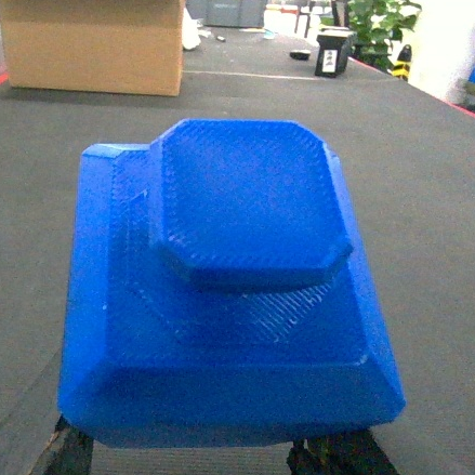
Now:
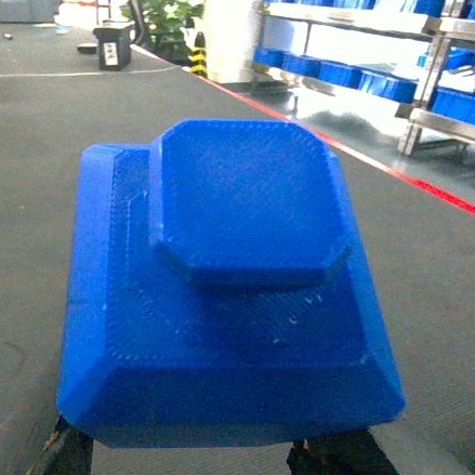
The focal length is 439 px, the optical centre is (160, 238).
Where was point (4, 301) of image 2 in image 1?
hidden
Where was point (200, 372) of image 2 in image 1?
on the gripper
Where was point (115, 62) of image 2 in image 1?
[332, 69]
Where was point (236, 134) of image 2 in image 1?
on the gripper
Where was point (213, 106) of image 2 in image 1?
[441, 121]
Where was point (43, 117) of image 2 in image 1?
[270, 113]
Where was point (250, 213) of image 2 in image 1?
on the gripper
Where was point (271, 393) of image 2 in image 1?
on the gripper
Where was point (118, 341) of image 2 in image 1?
on the gripper
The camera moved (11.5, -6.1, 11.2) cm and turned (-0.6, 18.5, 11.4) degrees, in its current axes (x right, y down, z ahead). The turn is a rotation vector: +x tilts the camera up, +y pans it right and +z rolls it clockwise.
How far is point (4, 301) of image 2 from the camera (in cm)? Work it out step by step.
Match in image 1: hidden, so can't triangulate
Depth: about 43.6 cm
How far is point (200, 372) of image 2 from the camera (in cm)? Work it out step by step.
Match in image 1: it moves with the camera, so can't triangulate
Depth: about 6.3 cm
